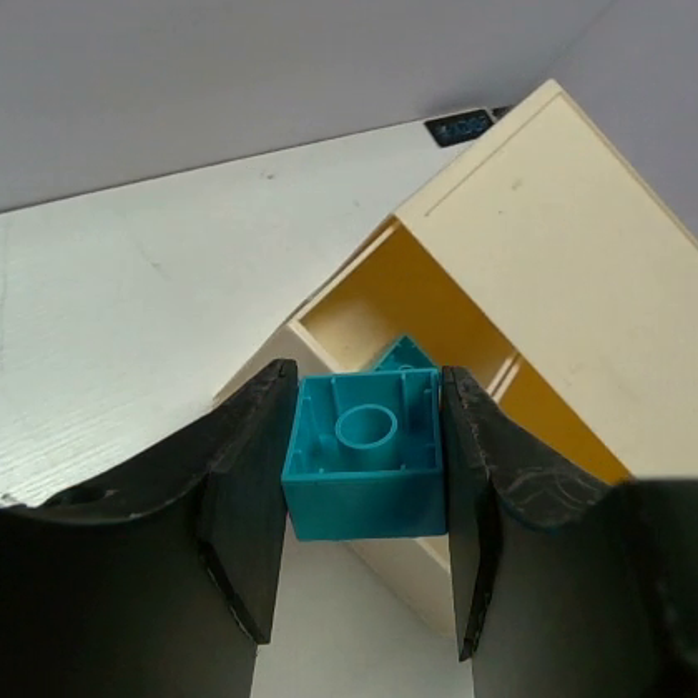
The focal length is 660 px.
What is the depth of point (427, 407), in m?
0.139
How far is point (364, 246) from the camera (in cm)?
25.5
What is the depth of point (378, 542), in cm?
41.4
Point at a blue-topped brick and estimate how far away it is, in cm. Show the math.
Position in the image: (363, 469)
Opposite edges: (357, 373), (365, 538)
Apparent size = √((365 − 357)² + (538 − 373)²) = 165 px
Actual size ≈ 3.4 cm
Depth = focal length × actual size / apparent size = 660 × 3.4 / 165 = 13.6 cm
